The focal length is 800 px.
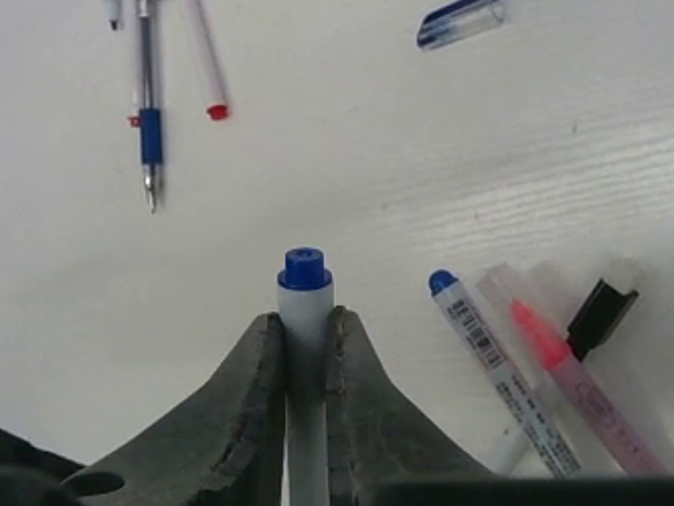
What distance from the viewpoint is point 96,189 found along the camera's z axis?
0.447 meters

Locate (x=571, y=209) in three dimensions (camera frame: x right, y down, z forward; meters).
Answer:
(0.084, -0.016, 0.285)

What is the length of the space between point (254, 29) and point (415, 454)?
0.316 meters

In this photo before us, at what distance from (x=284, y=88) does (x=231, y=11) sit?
0.051 meters

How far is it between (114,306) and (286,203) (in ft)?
0.456

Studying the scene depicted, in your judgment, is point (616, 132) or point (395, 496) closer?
point (395, 496)

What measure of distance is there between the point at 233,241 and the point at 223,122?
0.190 ft

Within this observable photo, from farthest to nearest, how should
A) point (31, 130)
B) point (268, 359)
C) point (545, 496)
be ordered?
point (31, 130) → point (268, 359) → point (545, 496)

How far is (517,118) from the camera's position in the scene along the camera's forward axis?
29.5 cm

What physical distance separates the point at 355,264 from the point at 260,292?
0.057 meters

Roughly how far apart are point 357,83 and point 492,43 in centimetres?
6.3

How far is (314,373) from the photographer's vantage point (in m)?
0.136

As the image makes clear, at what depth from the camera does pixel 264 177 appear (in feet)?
1.221

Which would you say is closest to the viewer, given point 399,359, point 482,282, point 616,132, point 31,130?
point 616,132

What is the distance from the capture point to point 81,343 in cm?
46.5

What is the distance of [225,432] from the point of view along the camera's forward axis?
0.090m

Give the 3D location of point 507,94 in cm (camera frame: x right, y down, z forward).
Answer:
(6.3, -5.9, 29.7)

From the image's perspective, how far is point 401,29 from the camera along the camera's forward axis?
0.322 meters

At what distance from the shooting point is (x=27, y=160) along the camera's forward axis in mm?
487

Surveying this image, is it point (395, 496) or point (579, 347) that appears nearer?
point (395, 496)

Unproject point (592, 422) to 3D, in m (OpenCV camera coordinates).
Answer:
(0.086, 0.057, 0.271)

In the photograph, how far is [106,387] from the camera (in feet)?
1.486

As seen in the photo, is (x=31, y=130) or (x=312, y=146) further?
(x=31, y=130)
